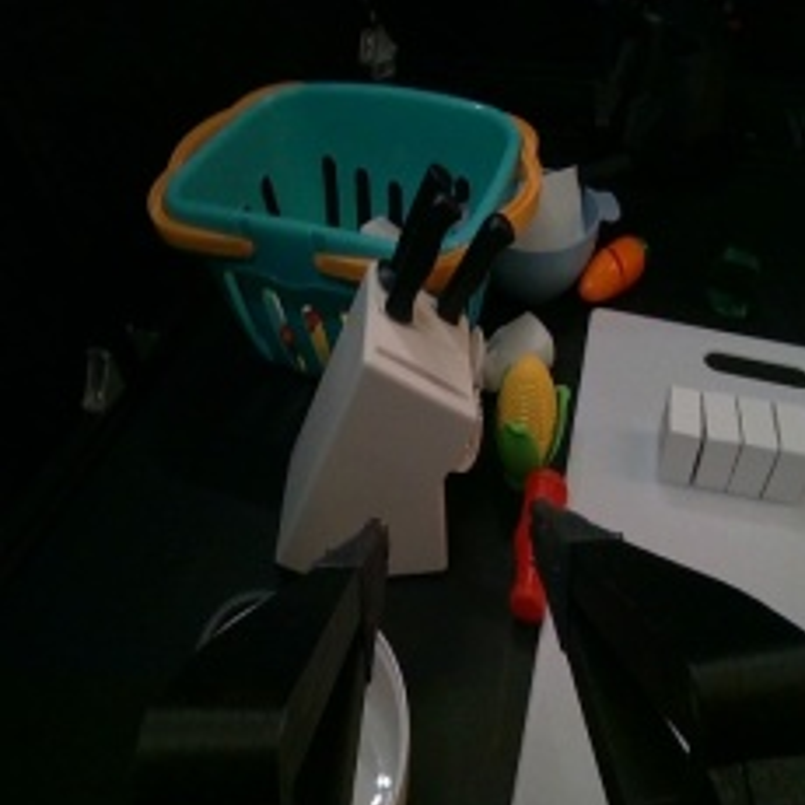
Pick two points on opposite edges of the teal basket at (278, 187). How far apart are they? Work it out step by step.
Real size ≈ 22.2 cm
Edge pixels: (221, 284), (458, 98)
Size in the image = sqrt((458 - 221)^2 + (284 - 98)^2) = 301 px
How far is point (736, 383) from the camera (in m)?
0.435
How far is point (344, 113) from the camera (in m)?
0.476
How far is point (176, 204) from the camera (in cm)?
36.6
